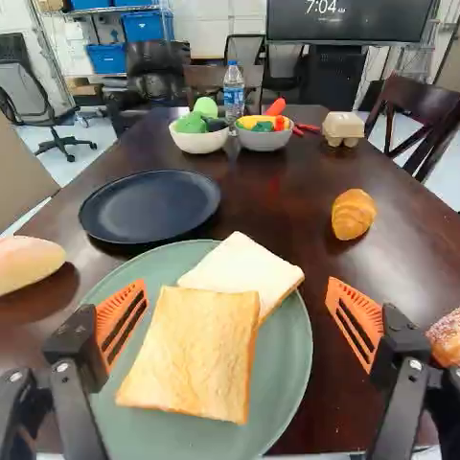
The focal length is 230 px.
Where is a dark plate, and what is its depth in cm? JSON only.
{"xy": [151, 206], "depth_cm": 43.7}
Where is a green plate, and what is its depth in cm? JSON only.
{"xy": [283, 383], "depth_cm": 20.1}
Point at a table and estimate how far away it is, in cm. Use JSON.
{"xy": [421, 251], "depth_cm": 34.3}
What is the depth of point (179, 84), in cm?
253.4
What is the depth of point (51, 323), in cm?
26.0
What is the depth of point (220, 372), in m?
0.19
